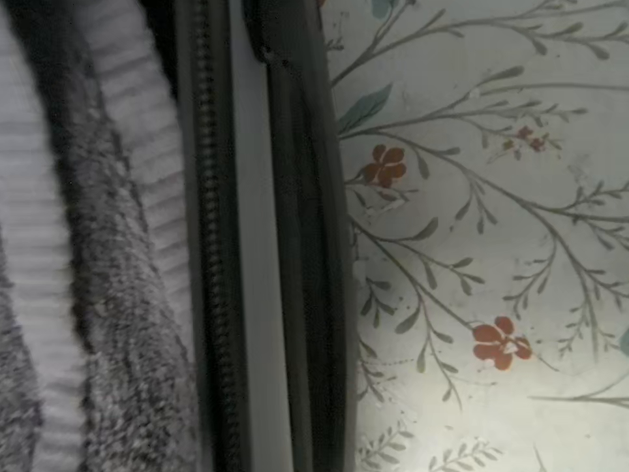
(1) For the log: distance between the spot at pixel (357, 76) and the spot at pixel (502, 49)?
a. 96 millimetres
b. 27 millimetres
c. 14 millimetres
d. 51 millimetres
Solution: d.
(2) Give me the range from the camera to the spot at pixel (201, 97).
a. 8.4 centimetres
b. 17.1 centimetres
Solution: a.
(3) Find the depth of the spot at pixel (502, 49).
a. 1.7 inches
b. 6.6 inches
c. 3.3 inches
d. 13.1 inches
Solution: b.
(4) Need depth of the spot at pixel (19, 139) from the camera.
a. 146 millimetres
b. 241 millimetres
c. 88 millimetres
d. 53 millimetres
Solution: c.
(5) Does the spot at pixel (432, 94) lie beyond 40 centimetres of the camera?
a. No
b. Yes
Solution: a.
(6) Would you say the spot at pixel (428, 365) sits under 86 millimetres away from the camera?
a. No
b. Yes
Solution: a.
